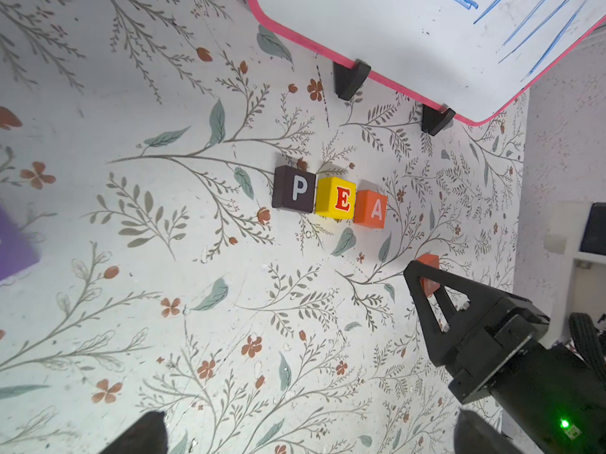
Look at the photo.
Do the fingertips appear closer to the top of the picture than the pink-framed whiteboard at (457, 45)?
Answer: no
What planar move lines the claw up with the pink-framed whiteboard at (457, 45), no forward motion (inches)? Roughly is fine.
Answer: right 5 inches and up 5 inches
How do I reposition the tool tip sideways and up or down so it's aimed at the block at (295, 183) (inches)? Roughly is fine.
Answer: left 1 inch and up 1 inch
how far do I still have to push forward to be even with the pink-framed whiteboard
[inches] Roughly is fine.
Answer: roughly 10 inches
